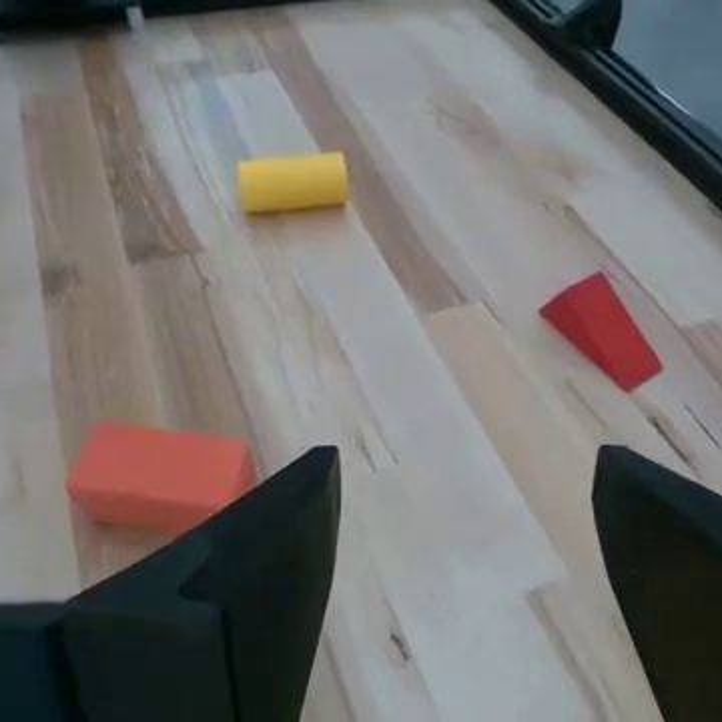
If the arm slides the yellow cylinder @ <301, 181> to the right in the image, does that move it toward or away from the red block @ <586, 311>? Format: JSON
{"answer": "toward"}
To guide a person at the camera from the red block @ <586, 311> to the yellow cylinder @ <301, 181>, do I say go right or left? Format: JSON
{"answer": "left"}
